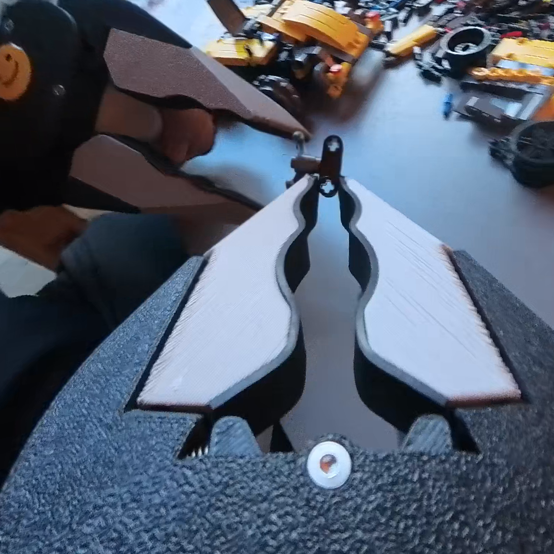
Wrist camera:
Question: Which of the spot at (169, 123) and the spot at (90, 24) is at the front, depth-wise?
Answer: spot at (90, 24)

Question: Which is nearest the camera out of the spot at (112, 137) and the spot at (330, 184)?
Answer: spot at (330, 184)

Question: Check if the spot at (51, 265) is closer to camera than the spot at (53, 353). Answer yes or no.
Answer: No.

Question: Give me the range from the camera to the spot at (526, 160). Report lengths in inches.
Answer: 7

